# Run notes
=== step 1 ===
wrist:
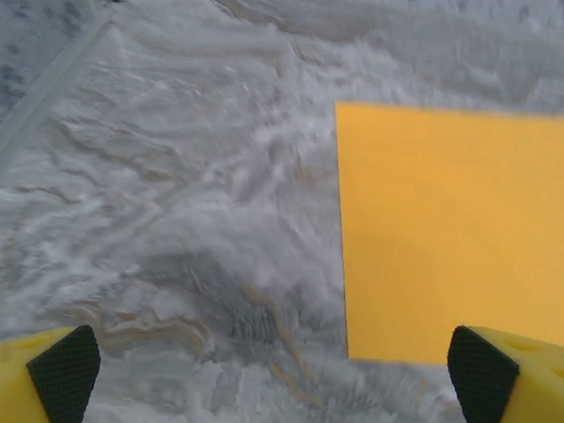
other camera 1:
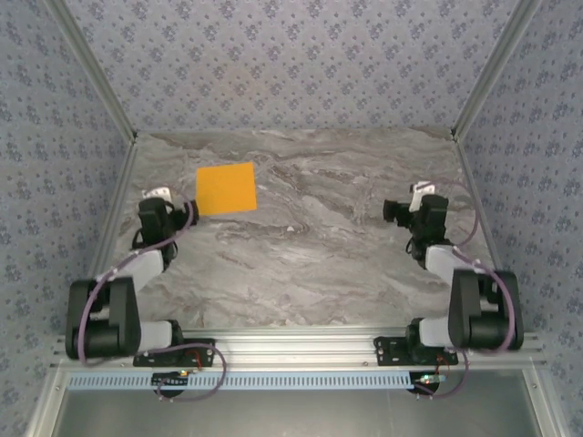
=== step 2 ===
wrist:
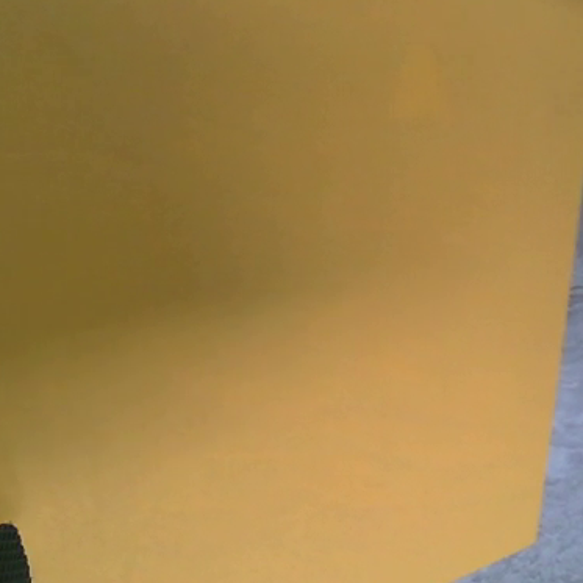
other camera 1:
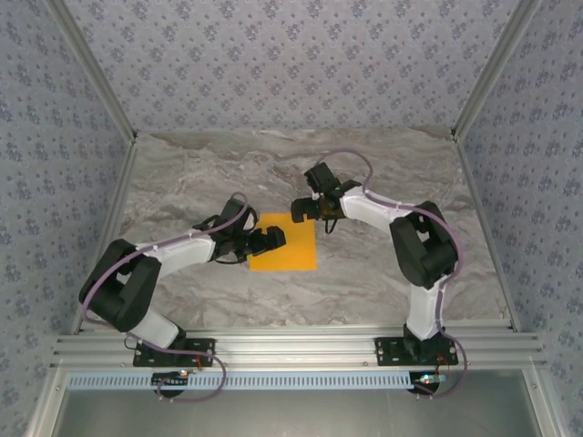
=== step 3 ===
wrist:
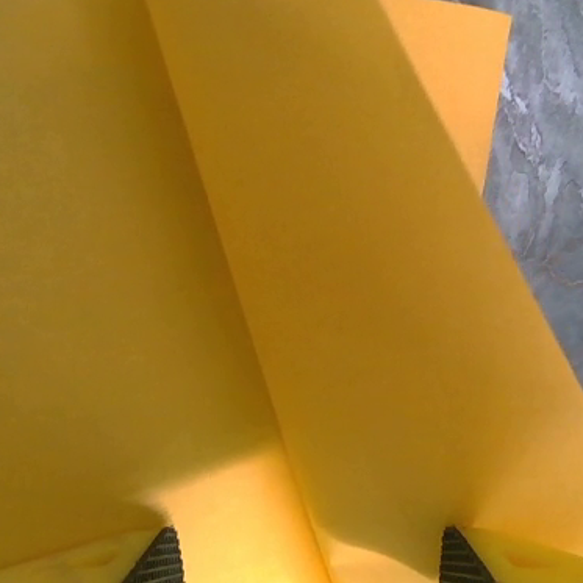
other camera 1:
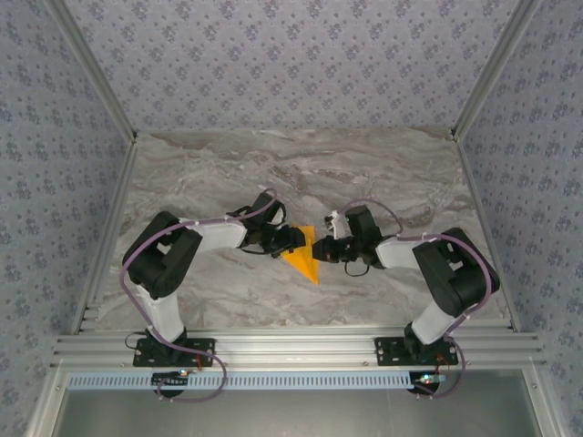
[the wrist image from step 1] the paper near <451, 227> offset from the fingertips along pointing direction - 13cm
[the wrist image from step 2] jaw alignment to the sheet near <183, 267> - left by 2cm and up by 3cm
